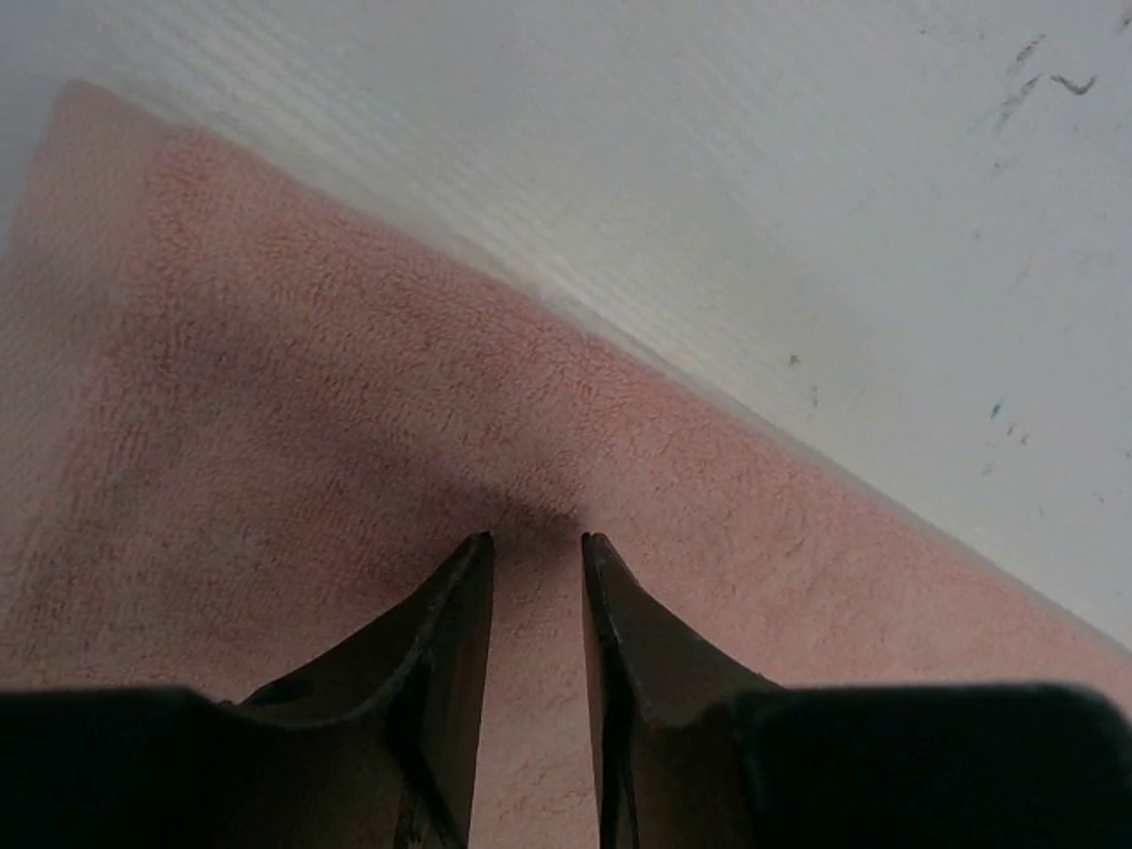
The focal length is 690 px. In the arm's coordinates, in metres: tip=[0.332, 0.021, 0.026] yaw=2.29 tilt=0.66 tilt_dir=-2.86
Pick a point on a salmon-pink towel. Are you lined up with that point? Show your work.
Salmon-pink towel: pixel (269, 405)
Where the gripper would land if lowered straight down: (521, 519)
Offset right in the image: about -0.052 m
Offset up in the image: about 0.031 m
Image right, in the arm's axes = (cos(yaw), sin(yaw)) = (cos(2.29), sin(2.29)) = (-0.659, 0.752)
Image up, in the arm's axes = (-sin(yaw), cos(yaw)) = (-0.752, -0.659)
Move = offset right * image right + offset up * image up = -0.052 * (-0.659, 0.752) + 0.031 * (-0.752, -0.659) = (0.011, -0.060) m
New position = tip + move = (0.332, 0.021) + (0.011, -0.060) = (0.343, -0.039) m
Length of the move = sqrt(0.011^2 + (-0.060)^2) = 0.061 m
Lined up (within 0.02 m)? 0.061 >= 0.02, so no
